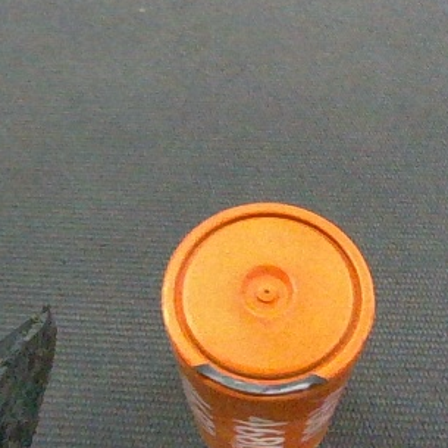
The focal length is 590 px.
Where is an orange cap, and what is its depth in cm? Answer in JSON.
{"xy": [266, 294], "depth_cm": 12.3}
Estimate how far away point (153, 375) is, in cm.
19.7
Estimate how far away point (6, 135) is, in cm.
26.8
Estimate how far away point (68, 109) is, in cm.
27.9
